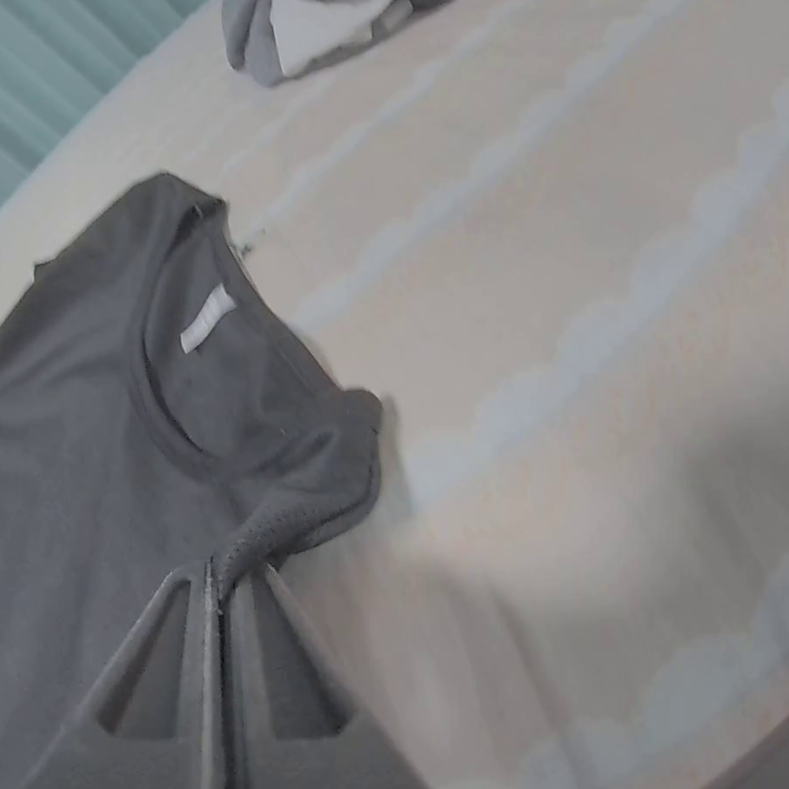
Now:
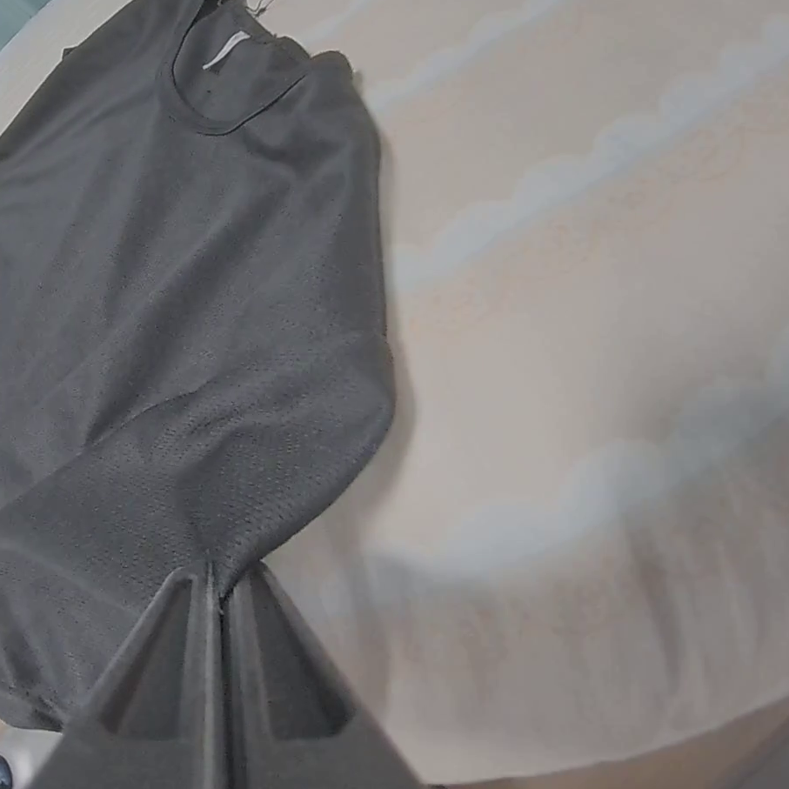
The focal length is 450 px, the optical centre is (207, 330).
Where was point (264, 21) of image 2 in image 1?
[251, 270]
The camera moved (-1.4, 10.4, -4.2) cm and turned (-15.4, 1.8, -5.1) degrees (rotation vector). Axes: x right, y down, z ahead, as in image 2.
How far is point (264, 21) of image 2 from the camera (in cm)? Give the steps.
Match in image 1: (251, 270)
Lens distortion: too large to triangulate
Estimated depth ≈ 23.8 cm
